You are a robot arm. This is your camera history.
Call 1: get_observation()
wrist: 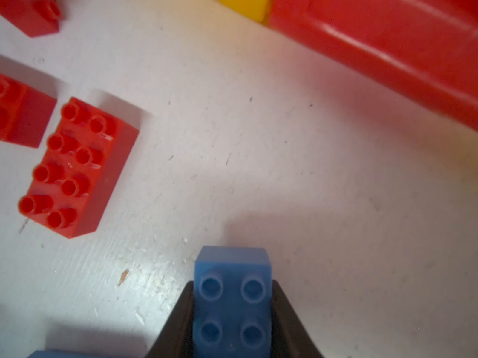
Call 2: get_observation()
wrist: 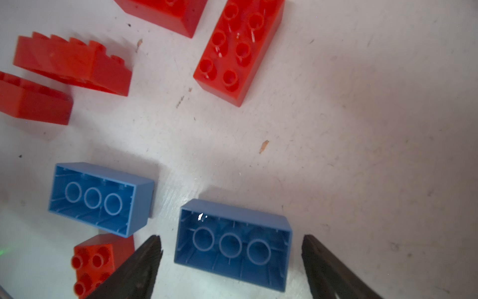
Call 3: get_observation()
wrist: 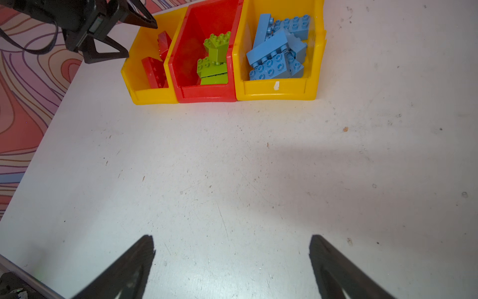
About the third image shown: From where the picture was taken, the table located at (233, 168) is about 0.27 meters away.
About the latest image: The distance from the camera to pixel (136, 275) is 0.08 meters.
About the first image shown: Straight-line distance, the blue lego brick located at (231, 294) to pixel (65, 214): 0.09 meters.
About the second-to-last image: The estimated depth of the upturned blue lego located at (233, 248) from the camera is 0.10 meters.
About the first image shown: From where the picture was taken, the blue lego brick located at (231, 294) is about 0.08 meters away.
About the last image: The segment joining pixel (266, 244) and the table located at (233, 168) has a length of 0.11 meters.
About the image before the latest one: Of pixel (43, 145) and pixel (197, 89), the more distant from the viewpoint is pixel (43, 145).
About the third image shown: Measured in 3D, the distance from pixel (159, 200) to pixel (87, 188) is 0.20 meters.
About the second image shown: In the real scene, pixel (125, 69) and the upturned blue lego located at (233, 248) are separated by 0.14 meters, point to point.
